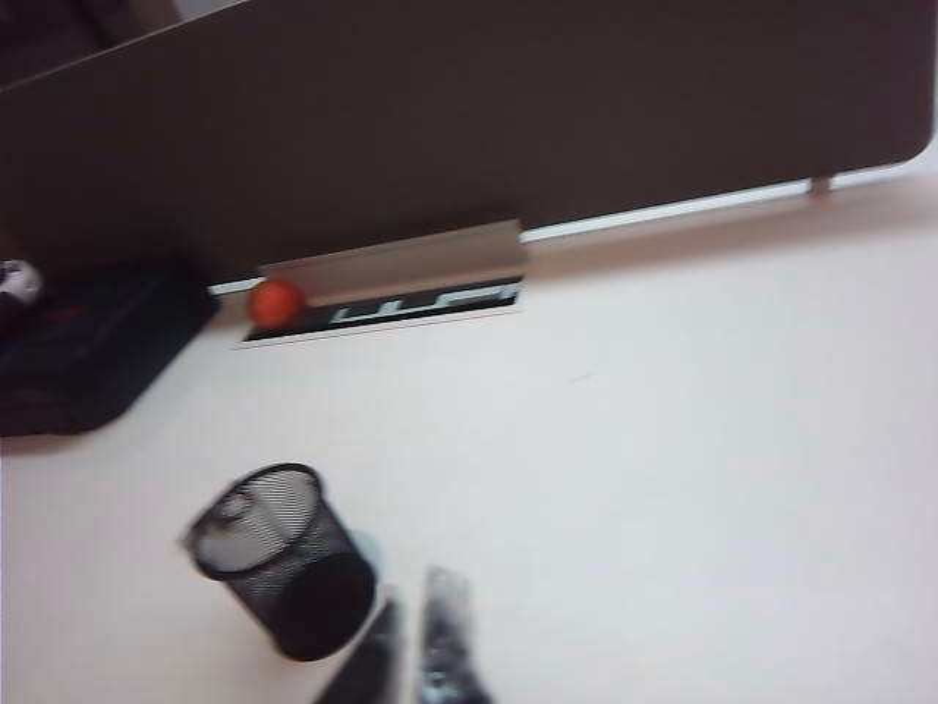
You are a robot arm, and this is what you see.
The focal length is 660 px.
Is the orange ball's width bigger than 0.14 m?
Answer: Nope.
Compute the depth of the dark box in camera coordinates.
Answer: About 0.77 m.
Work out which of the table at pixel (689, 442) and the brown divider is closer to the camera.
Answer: The table.
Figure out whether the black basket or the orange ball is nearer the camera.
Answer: The black basket.
